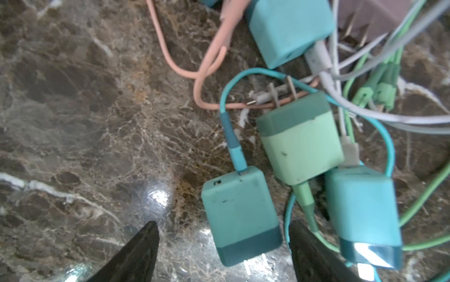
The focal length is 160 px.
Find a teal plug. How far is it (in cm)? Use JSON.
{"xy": [241, 213], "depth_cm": 9.4}
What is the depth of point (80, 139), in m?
0.11
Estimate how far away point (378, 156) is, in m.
0.12
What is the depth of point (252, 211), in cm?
9.5
